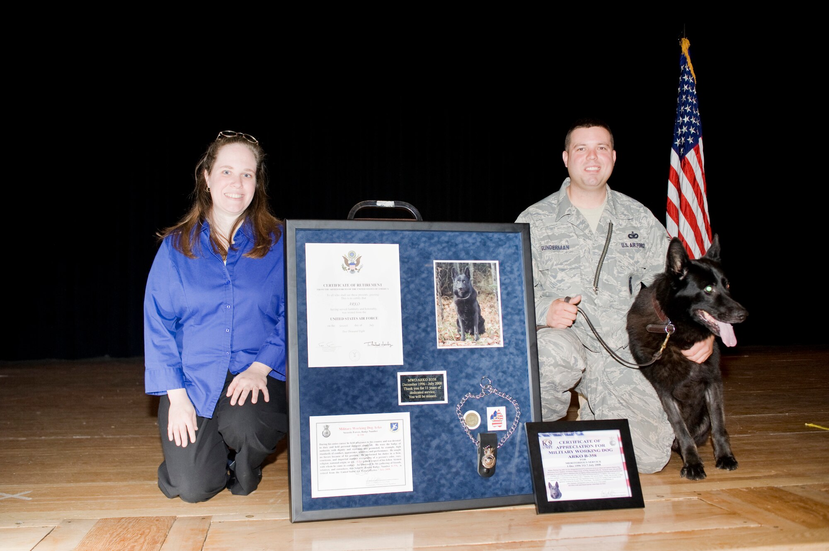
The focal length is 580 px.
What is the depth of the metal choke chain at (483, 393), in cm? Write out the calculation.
Opposite edges: (463, 396), (510, 436)
Actual span ≈ 17.3 cm
Span in the image = sqrt((510 - 463)^2 + (436 - 396)^2) = 62 px
Distance from the camera = focal length * actual span / span in the image = 580 * 17.3 / 62 = 161.8 cm
